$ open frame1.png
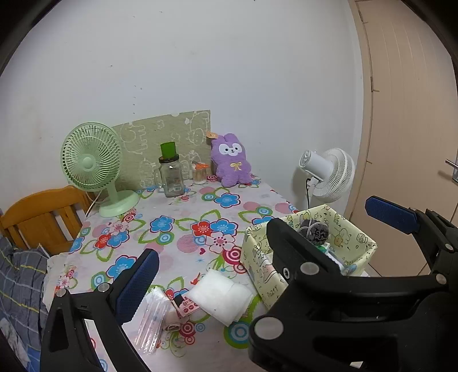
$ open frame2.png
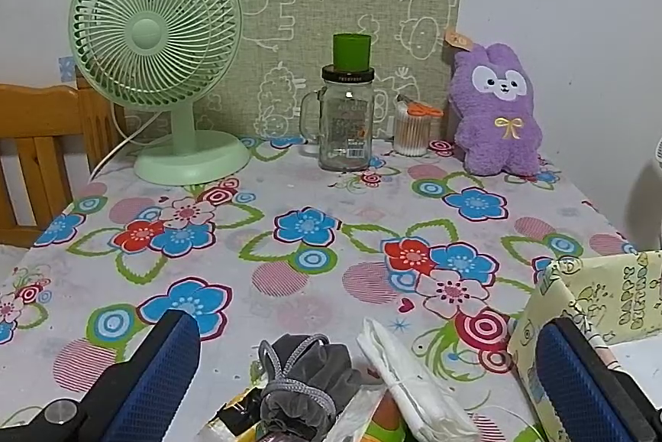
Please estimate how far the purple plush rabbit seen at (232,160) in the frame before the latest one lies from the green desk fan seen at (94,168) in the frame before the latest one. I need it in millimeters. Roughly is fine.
477

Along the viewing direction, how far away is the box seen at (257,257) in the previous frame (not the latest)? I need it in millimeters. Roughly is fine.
246

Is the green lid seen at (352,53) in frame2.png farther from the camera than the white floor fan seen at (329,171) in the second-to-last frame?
No

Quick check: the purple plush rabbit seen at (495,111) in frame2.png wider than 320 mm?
No

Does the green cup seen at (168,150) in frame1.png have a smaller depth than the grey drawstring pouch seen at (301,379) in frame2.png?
No

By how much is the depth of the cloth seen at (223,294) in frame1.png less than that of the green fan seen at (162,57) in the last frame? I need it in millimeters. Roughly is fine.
242

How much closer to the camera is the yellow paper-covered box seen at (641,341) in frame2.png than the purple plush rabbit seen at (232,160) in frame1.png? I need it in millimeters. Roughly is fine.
300

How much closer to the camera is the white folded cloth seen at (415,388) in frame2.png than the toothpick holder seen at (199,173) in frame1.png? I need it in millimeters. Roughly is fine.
431

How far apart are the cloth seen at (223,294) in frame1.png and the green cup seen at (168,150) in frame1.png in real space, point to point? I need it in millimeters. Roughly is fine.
475

